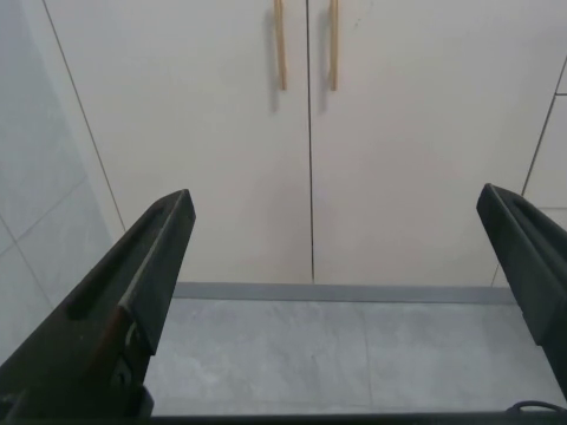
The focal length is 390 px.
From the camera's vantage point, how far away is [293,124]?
2.223 ft

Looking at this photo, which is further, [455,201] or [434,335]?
[434,335]

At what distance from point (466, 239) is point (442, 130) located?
0.258m

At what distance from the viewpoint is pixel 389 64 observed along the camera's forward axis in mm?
602

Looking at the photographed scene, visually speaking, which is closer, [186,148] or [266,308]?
[186,148]

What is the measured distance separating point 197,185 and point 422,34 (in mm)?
482

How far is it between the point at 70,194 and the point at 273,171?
14.83 inches

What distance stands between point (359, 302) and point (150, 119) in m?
0.644

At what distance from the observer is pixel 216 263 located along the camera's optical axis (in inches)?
34.75

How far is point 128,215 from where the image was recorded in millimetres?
828

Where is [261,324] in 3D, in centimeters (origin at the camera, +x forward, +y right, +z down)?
(94.2, -5.2, 27.5)

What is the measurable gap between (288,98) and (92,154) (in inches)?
15.50

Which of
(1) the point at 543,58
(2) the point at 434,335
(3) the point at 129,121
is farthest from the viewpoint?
(2) the point at 434,335

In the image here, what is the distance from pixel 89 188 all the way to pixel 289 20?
506 millimetres

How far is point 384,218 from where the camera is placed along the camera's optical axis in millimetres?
770

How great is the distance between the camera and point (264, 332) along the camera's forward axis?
0.926 meters

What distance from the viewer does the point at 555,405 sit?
738mm

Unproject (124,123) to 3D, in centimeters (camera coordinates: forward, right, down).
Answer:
(71.1, -28.5, -16.1)

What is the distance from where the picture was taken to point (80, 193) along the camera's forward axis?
75.8 cm

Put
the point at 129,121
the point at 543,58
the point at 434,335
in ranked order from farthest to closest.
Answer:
the point at 434,335
the point at 129,121
the point at 543,58

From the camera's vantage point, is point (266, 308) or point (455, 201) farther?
point (266, 308)

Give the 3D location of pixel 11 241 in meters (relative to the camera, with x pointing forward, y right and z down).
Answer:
(0.602, -0.411, 0.044)

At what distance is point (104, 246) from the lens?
2.743 feet
